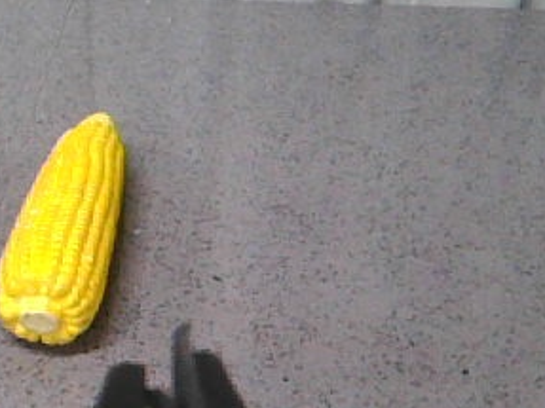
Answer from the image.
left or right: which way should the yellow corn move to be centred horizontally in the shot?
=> Right
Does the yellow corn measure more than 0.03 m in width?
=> Yes
